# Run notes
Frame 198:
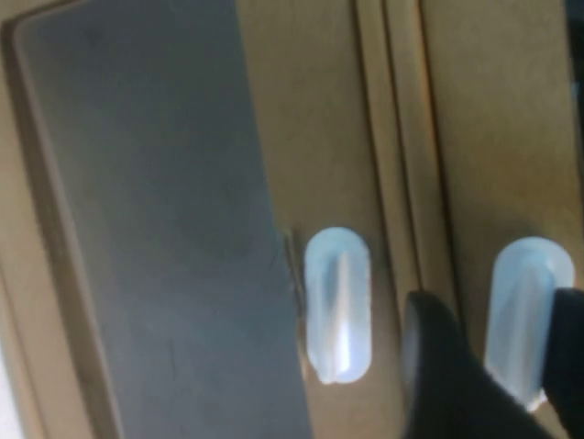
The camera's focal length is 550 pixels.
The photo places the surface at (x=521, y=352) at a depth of 113mm.
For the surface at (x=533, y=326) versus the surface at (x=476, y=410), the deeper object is the surface at (x=533, y=326).
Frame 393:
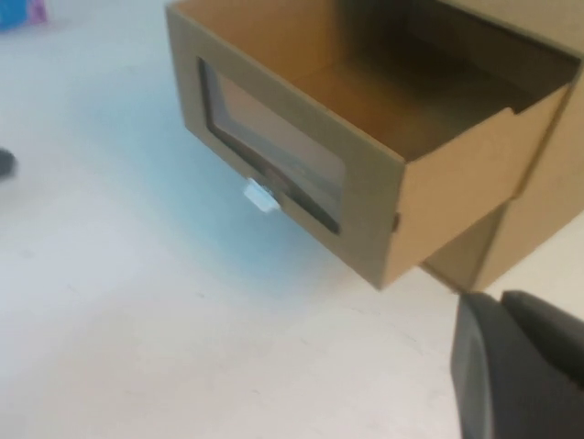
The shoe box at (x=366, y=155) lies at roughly 362mm from the camera.
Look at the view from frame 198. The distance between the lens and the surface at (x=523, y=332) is 113mm.
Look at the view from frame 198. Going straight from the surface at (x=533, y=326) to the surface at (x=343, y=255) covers 40mm.
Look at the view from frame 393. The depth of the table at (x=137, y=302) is 572mm.
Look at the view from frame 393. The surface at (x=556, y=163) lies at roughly 516mm from the camera.
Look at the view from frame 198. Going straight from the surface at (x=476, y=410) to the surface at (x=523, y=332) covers 48mm.
